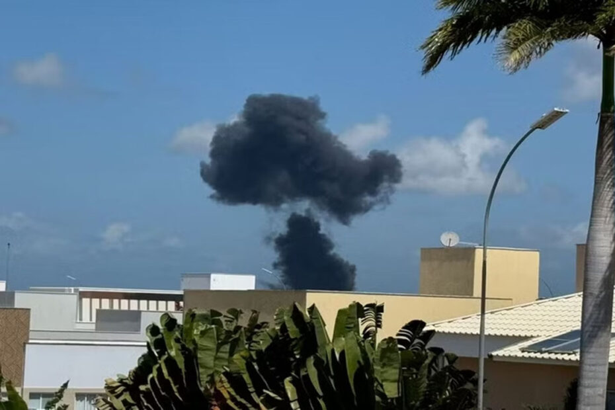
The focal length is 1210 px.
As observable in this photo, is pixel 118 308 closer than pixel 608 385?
No

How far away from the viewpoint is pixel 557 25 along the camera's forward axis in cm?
2247

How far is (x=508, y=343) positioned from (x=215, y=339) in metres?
11.0

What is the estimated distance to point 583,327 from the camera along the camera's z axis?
21.9m

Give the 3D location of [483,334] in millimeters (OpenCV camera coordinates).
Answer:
(3780, 2798, 25984)

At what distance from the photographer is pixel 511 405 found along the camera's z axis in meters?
34.2

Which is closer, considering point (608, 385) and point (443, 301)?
point (608, 385)

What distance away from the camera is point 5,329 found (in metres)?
49.4

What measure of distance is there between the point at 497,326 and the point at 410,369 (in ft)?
50.7

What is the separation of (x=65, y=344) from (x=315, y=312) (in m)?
26.6

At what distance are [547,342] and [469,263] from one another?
15.8 m

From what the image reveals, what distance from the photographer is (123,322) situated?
6494 cm

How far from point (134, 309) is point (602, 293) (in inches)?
2213

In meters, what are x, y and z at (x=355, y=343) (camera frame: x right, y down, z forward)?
(0.91, 2.62, 22.83)

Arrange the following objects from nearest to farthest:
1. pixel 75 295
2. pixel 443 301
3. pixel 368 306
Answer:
pixel 368 306, pixel 443 301, pixel 75 295

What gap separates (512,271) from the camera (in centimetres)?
4972

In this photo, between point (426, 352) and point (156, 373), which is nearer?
point (426, 352)

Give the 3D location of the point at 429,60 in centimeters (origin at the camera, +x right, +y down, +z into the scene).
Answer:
(242, -286, 2389)

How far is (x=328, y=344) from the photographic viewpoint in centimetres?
2381

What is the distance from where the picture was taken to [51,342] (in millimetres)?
48844

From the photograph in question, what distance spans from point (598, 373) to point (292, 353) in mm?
7000

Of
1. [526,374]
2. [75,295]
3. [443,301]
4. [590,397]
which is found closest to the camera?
[590,397]

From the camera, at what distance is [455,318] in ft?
146
